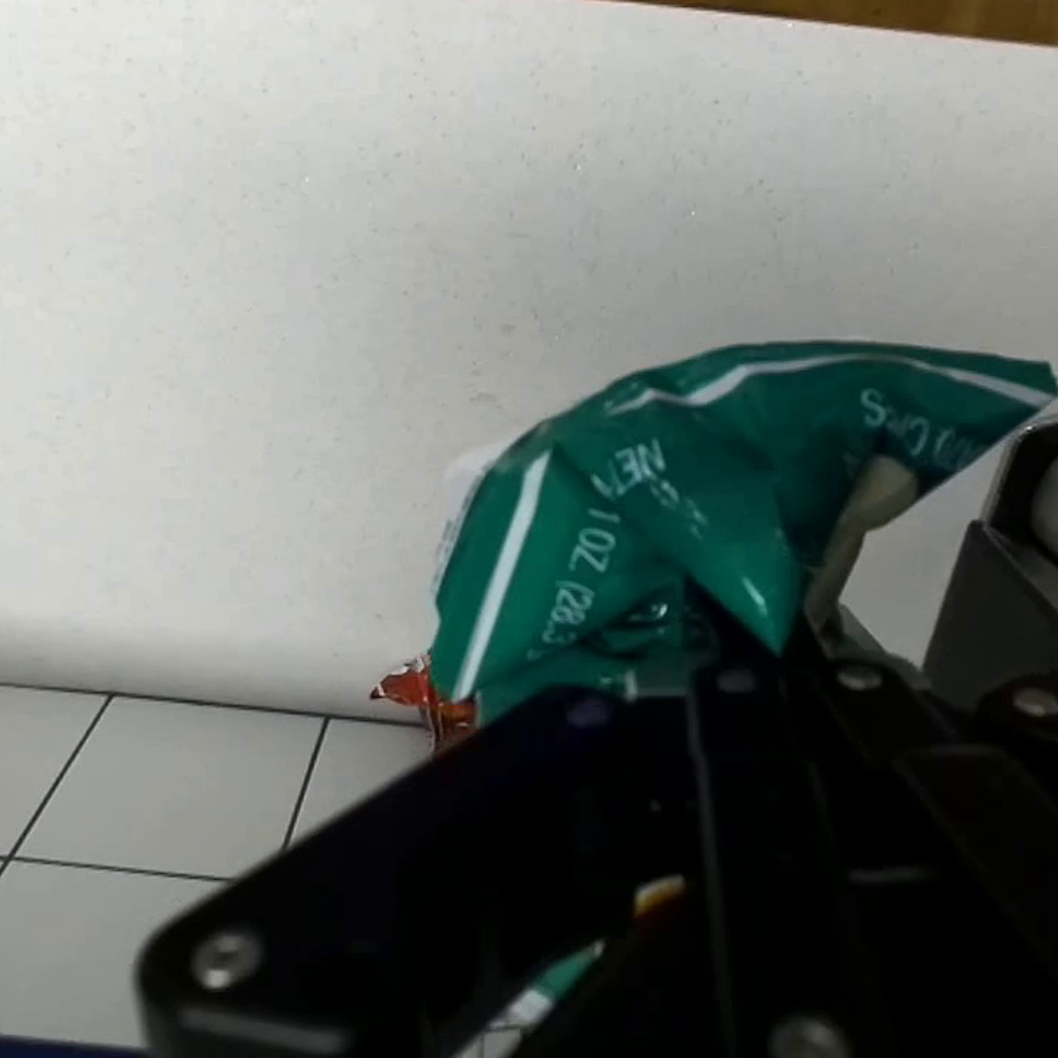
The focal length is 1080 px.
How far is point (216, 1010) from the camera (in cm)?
8.1
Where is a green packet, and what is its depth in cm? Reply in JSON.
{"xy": [672, 490], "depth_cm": 13.5}
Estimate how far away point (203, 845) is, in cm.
80.7
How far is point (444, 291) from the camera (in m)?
0.792
